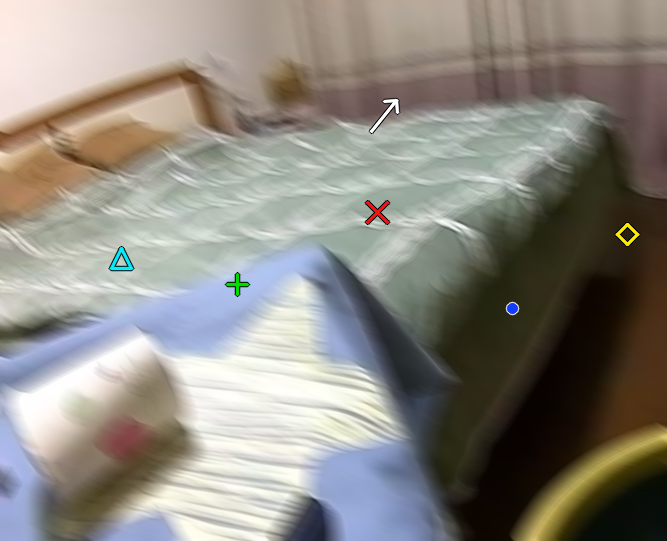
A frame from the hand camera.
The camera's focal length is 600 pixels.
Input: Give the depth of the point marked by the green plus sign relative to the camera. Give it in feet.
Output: It's 1.4 ft away.
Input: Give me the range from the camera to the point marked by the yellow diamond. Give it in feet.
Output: 7.7 ft.
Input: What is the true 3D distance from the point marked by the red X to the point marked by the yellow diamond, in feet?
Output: Roughly 5.4 ft.
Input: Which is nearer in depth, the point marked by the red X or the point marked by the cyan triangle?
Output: The point marked by the red X is nearer.
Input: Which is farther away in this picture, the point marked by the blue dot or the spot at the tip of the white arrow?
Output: That's the spot at the tip of the white arrow.
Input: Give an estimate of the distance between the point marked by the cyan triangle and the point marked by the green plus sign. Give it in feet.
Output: My estimate is 3.7 ft.
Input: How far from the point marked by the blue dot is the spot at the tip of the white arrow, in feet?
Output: Approximately 7.7 ft.
